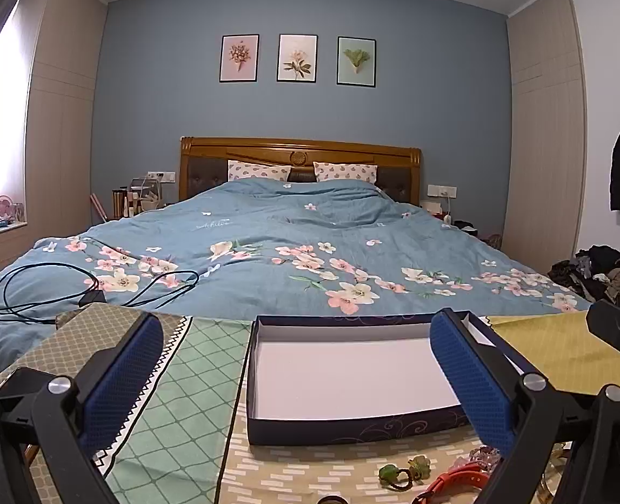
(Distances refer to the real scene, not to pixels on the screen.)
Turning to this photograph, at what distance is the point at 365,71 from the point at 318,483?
258.1 cm

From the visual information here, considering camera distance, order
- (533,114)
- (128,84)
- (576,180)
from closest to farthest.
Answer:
(576,180) → (533,114) → (128,84)

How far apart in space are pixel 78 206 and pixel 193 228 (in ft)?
6.195

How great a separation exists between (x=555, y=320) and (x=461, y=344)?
51.3cm

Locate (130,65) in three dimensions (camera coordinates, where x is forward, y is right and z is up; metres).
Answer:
(2.197, -1.529, 1.550)

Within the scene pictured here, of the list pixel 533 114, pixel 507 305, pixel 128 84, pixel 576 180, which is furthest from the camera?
pixel 128 84

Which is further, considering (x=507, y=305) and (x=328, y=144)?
(x=328, y=144)

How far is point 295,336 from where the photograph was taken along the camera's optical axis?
0.411 m

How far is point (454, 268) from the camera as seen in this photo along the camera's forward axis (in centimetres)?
105.1

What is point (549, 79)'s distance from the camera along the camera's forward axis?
1.710m

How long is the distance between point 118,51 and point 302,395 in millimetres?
3099

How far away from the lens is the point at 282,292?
26.38 inches

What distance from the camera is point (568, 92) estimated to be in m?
1.533

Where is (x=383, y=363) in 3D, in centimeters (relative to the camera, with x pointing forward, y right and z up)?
(36.9, 8.6, -13.1)

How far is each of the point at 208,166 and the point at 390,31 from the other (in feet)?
5.858

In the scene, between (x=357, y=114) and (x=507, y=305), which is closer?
(x=507, y=305)

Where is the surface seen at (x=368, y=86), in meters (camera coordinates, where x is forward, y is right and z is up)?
(2.269, 0.458, 1.239)

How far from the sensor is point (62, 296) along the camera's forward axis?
0.599 metres

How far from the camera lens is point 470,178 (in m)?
2.447

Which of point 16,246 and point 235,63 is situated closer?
point 16,246

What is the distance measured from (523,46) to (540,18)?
0.345 meters

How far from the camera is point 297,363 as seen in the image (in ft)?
1.194

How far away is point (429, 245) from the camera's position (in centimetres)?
130.4
